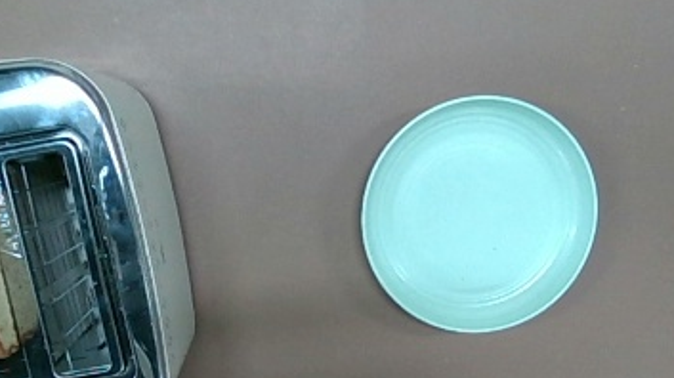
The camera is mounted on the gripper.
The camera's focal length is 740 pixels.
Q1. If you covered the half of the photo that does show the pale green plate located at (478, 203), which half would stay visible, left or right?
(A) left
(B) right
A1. (A) left

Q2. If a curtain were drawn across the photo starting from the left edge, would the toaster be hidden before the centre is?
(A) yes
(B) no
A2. (A) yes

